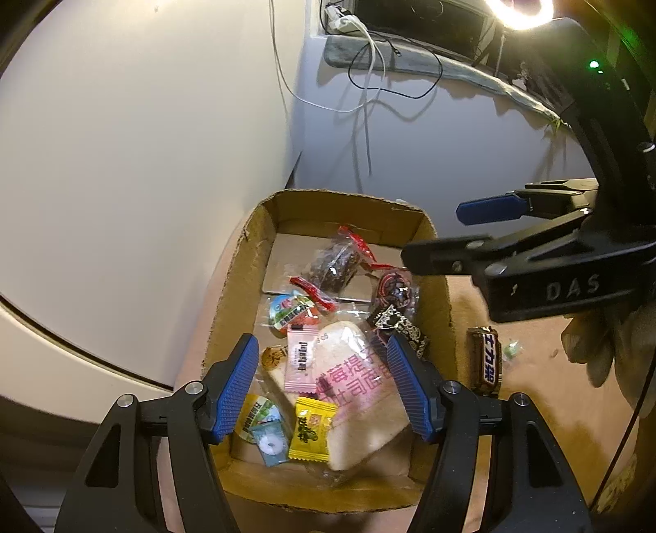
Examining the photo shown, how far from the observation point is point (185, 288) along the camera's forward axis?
0.708 feet

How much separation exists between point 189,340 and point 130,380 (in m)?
0.101

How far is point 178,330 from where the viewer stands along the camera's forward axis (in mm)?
209

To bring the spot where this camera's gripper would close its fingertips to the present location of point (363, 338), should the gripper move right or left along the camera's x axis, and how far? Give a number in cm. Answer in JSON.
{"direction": "right", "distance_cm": 3.0}

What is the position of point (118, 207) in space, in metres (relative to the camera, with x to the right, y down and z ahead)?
(-0.128, -0.040, 0.114)

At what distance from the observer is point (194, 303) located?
9.21 inches

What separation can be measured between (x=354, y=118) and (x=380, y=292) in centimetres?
51.0

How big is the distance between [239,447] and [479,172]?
2.549 feet

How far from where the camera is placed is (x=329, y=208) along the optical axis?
0.256 metres

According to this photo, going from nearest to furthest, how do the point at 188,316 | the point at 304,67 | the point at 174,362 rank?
the point at 174,362
the point at 188,316
the point at 304,67

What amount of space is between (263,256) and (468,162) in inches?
24.34

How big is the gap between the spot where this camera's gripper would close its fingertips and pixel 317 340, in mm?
54

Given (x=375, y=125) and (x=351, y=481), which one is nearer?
(x=351, y=481)

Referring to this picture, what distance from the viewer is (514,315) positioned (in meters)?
0.063

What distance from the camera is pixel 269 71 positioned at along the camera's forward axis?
11.02 inches

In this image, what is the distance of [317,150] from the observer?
0.633 meters

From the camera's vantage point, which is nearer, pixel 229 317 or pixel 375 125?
pixel 229 317

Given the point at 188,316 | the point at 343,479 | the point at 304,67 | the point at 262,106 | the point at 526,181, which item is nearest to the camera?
the point at 343,479

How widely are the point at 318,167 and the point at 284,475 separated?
0.702 metres

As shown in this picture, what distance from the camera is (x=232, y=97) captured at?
0.707 feet

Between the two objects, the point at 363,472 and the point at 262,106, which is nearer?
the point at 363,472

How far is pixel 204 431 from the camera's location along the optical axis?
5.6cm

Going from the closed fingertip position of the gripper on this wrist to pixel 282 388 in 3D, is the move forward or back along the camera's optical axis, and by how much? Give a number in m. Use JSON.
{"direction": "forward", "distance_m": 0.035}

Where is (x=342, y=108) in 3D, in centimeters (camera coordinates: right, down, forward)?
(4.7, -39.6, 51.8)

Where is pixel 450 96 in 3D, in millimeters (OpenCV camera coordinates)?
(298, -408, 428)

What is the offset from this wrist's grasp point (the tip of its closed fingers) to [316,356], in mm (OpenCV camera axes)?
(-5, 27, 44)

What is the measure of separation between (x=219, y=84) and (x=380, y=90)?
17.04 inches
